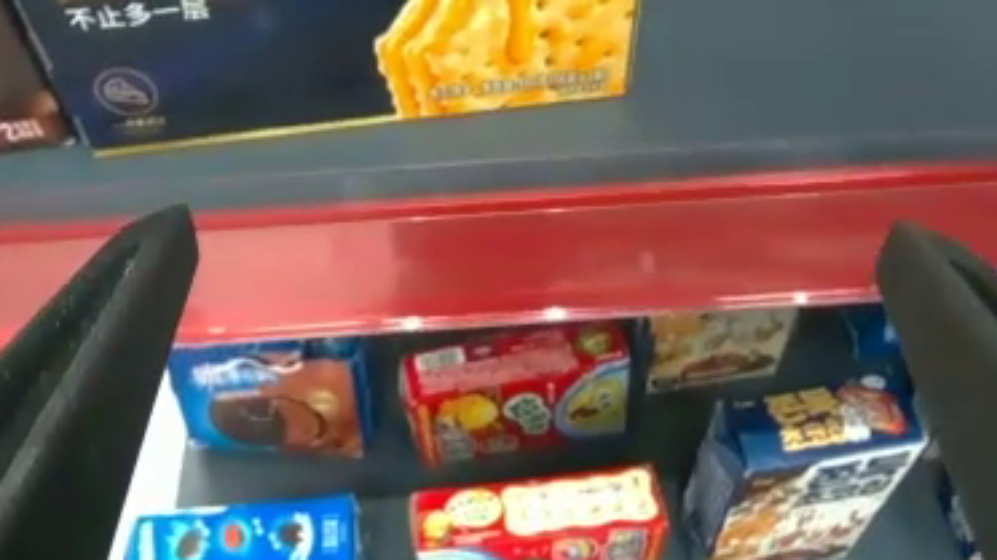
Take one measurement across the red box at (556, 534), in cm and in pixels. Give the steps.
Real span: about 14.8 cm
Edges: (416, 550), (667, 522)
Span in pixels = sqrt((667 - 416)^2 + (550 - 522)^2) = 253 px
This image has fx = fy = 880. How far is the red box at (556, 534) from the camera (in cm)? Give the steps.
Depth = focal length * real span / span in pixels = 880 * 14.8 / 253 = 51.5 cm
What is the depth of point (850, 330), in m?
0.65
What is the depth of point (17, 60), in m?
0.24
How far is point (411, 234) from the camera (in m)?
0.25
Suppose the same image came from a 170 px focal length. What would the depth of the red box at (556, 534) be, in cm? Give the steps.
Depth = focal length * real span / span in pixels = 170 * 14.8 / 253 = 9.9 cm
